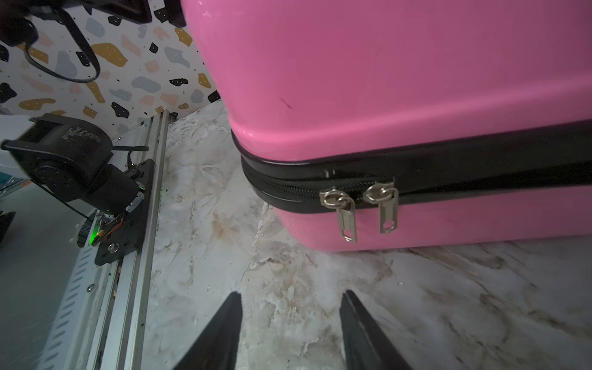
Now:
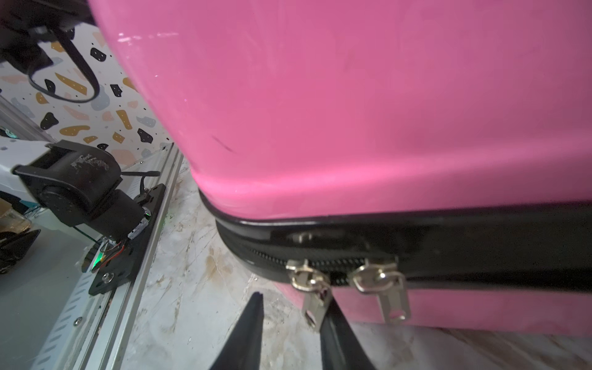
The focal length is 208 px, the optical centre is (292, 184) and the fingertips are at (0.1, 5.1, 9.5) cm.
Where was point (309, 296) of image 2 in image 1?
[338, 210]
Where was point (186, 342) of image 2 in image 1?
[205, 289]
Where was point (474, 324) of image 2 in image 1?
[437, 240]
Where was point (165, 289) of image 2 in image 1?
[175, 252]
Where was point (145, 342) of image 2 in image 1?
[166, 295]
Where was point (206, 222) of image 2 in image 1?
[206, 192]
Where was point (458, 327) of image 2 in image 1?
[426, 244]
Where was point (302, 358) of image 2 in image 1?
[309, 285]
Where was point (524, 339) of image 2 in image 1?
[465, 250]
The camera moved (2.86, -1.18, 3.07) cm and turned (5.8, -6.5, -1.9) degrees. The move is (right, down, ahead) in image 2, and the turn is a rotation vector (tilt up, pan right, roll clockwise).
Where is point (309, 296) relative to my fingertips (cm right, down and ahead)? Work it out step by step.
Same point in image 1: (338, 210)
Lens distortion: small, but non-square pixels can throw off triangulation
Estimated depth ≈ 7.8 cm
Right of the camera ≈ 0.7 cm
Down from the camera ≈ 3.9 cm
From the fingertips = (right, down, depth) - fingertips = (0.7, 3.9, 7.8) - (0.1, 5.1, 9.5) = (0.6, -1.2, -1.7) cm
Between the fingers? no
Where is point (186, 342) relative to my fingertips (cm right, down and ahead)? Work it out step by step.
Same point in image 1: (205, 289)
Lens distortion: small
Without the rotation = (205, 289) rotated by (-5.8, 6.5, 1.9) degrees = (224, 309)
Parallax in x = 224 - 186 = 38 px
Pixels from centre = 224 - 292 = -68 px
Depth = (focal length · move right - pixels from centre · move ahead) / parallax = (208 · 2.86 - (-68) · 3.07) / 38 = (594.88 - (-208.76)) / 38 = 803.64 / 38 = 21.1 cm
Right of the camera ≈ -10.7 cm
Down from the camera ≈ 15.0 cm
From the fingertips = (right, down, depth) - fingertips = (-10.7, 15.0, 21.1) - (0.1, 5.1, 9.5) = (-10.8, 9.9, 11.6) cm
Between the fingers? no
